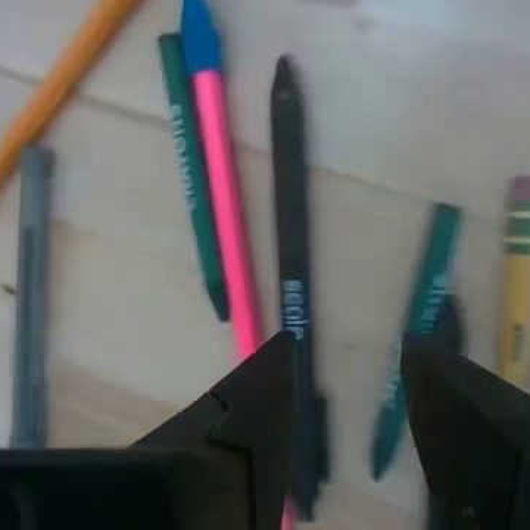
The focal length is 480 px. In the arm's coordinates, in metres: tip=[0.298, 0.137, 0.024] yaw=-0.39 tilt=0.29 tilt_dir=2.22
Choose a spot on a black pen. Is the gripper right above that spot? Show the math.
Black pen: pixel (292, 280)
Going straight down, the gripper lands at: (371, 302)
Offset right in the picture ≈ -0.023 m
Offset up in the picture ≈ 0.008 m
Picture right, in the arm's axes = (cos(yaw), sin(yaw)) = (cos(-0.39), sin(-0.39)) = (0.925, -0.380)
Picture up, in the arm's axes = (-sin(yaw), cos(yaw)) = (0.380, 0.925)
Move = offset right × picture right + offset up × picture up = -0.023 × (0.925, -0.380) + 0.008 × (0.380, 0.925) = (-0.018, 0.016) m
Target = tip + move = (0.298, 0.137) + (-0.018, 0.016) = (0.280, 0.153) m
Length of the move = √((-0.018)² + 0.016²) = 0.024 m
Lined up (within 0.02 m)? 0.024 ≥ 0.02, so no
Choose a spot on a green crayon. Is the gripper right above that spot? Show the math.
Green crayon: pixel (190, 175)
Going straight down, the gripper lands at: (371, 302)
Offset right in the picture ≈ -0.056 m
Offset up in the picture ≈ 0.038 m
Picture right, in the arm's axes = (cos(yaw), sin(yaw)) = (cos(-0.39), sin(-0.39)) = (0.925, -0.380)
Picture up, in the arm's axes = (-sin(yaw), cos(yaw)) = (0.380, 0.925)
Move = offset right × picture right + offset up × picture up = -0.056 × (0.925, -0.380) + 0.038 × (0.380, 0.925) = (-0.037, 0.056) m
Target = tip + move = (0.298, 0.137) + (-0.037, 0.056) = (0.261, 0.193) m
Length of the move = √((-0.037)² + 0.056²) = 0.067 m
Lined up (within 0.02 m)? 0.067 ≥ 0.02, so no
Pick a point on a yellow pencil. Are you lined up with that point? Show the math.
Yellow pencil: pixel (517, 280)
Going straight down, the gripper lands at: (371, 302)
Offset right in the picture ≈ 0.042 m
Offset up in the picture ≈ 0.009 m
Picture right, in the arm's axes = (cos(yaw), sin(yaw)) = (cos(-0.39), sin(-0.39)) = (0.925, -0.380)
Picture up, in the arm's axes = (-sin(yaw), cos(yaw)) = (0.380, 0.925)
Move = offset right × picture right + offset up × picture up = 0.042 × (0.925, -0.380) + 0.009 × (0.380, 0.925) = (0.042, -0.008) m
Target = tip + move = (0.298, 0.137) + (0.042, -0.008) = (0.340, 0.129) m
Length of the move = √(0.042² + (-0.008)²) = 0.043 m
Lined up (within 0.02 m)? 0.043 ≥ 0.02, so no
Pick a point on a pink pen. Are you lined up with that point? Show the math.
Pink pen: pixel (218, 192)
Going straight down, the gripper lands at: (371, 302)
Offset right in the picture ≈ -0.046 m
Offset up in the picture ≈ 0.033 m
Picture right, in the arm's axes = (cos(yaw), sin(yaw)) = (cos(-0.39), sin(-0.39)) = (0.925, -0.380)
Picture up, in the arm's axes = (-sin(yaw), cos(yaw)) = (0.380, 0.925)
Move = offset right × picture right + offset up × picture up = -0.046 × (0.925, -0.380) + 0.033 × (0.380, 0.925) = (-0.030, 0.048) m
Target = tip + move = (0.298, 0.137) + (-0.030, 0.048) = (0.268, 0.185) m
Length of the move = √((-0.030)² + 0.048²) = 0.057 m
Lined up (within 0.02 m)? 0.057 ≥ 0.02, so no
